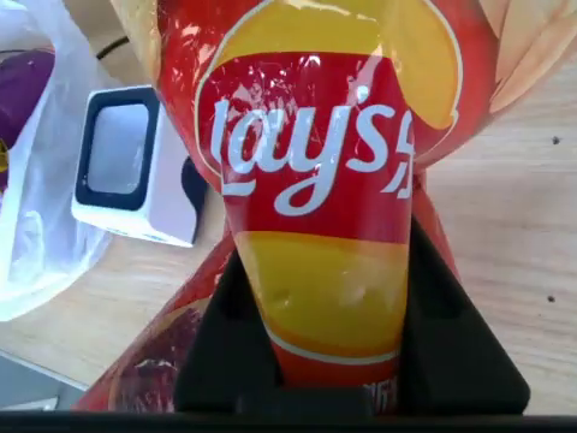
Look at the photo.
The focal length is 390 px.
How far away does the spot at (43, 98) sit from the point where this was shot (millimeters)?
Approximately 318 millimeters
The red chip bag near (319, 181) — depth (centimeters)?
Approximately 6.3 centimeters
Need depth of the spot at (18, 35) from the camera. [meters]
Approximately 0.402 meters
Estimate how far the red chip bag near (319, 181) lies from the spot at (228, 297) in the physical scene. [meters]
Approximately 0.034 meters
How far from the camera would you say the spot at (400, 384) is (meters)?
Approximately 0.074 meters
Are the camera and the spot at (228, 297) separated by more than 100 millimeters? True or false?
False
